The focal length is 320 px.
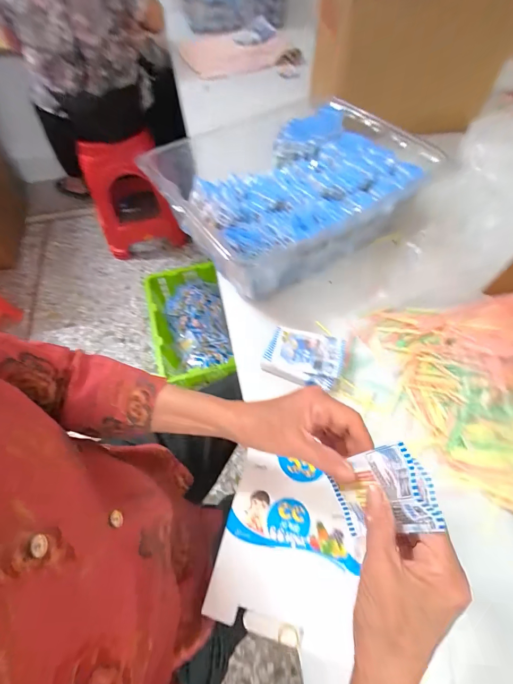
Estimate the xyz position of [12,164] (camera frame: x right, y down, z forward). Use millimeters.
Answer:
(-1185, -863, 1552)

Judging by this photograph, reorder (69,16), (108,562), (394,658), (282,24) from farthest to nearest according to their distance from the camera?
(282,24)
(69,16)
(108,562)
(394,658)

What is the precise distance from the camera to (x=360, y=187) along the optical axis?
568 millimetres

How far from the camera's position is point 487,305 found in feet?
1.602

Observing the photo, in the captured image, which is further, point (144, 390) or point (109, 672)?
point (144, 390)

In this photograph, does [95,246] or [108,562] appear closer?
[108,562]

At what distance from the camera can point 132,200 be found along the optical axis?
55.91 inches

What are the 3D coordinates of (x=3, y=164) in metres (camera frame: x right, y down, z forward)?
(-1.192, -0.835, 1.506)

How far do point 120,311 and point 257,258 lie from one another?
3.292 feet

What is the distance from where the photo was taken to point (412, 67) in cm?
91.7

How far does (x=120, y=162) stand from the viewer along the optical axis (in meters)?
1.121

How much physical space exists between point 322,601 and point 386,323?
38.2cm

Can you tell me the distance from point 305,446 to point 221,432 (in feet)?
0.273

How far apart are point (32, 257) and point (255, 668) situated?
1786mm

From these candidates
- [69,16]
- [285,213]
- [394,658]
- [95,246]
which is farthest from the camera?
[95,246]

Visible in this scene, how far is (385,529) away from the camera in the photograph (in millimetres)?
236

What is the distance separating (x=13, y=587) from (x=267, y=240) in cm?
44.3

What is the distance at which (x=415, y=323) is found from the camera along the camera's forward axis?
50.5cm

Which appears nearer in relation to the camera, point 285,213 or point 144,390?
point 144,390

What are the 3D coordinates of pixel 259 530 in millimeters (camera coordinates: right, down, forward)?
(3, 217, 369)

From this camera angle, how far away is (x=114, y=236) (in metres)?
1.399

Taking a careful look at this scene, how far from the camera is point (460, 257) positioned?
1.660 ft

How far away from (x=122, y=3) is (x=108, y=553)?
1203mm
